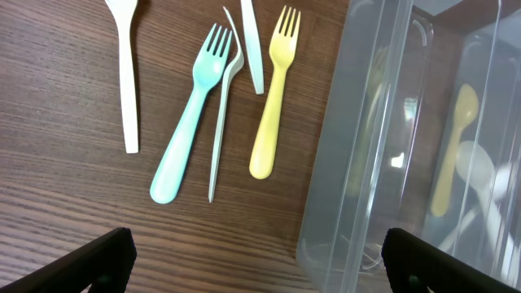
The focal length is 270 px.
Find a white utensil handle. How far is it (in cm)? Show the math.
Position in the image: (127, 84)
Edge pixels: (122, 26), (132, 152)
Size in the image = sqrt((132 - 122)^2 + (152 - 26)^2) = 126 px
Actual size: about 10.2 cm
Depth = focal length * actual size / size in the image = 270 * 10.2 / 126 = 21.9 cm
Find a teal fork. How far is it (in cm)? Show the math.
Position in the image: (210, 61)
Edge pixels: (161, 203), (219, 37)
Size in the image = sqrt((219 - 161)^2 + (203 - 37)^2) = 176 px
Actual size: about 15.4 cm
Depth = focal length * actual size / size in the image = 270 * 15.4 / 176 = 23.6 cm
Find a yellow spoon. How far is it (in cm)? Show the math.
Position in the image: (467, 102)
Edge pixels: (435, 216), (472, 88)
Size in the image = sqrt((472 - 435)^2 + (216 - 88)^2) = 133 px
Actual size: about 16.0 cm
Depth = focal length * actual size / size in the image = 270 * 16.0 / 133 = 32.5 cm
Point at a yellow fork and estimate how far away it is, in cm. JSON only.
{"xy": [282, 47], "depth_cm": 24.9}
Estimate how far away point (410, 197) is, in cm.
29.7
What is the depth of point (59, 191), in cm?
20.6
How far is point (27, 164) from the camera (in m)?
0.200
